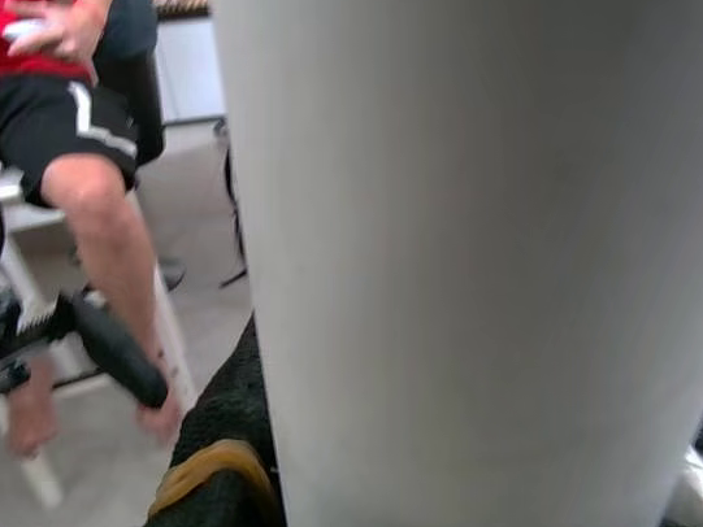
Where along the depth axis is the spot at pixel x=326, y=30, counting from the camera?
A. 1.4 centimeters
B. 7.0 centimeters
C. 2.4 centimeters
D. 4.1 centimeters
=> D.
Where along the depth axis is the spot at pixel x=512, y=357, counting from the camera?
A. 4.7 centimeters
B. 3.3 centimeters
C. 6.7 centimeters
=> A.
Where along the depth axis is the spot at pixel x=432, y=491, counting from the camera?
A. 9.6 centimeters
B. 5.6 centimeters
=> B.
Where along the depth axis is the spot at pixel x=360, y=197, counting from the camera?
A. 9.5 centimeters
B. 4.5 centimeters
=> B.
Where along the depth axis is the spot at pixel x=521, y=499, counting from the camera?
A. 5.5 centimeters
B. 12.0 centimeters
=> A.
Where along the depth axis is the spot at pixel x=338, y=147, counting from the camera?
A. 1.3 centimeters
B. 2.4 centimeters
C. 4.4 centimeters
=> C.
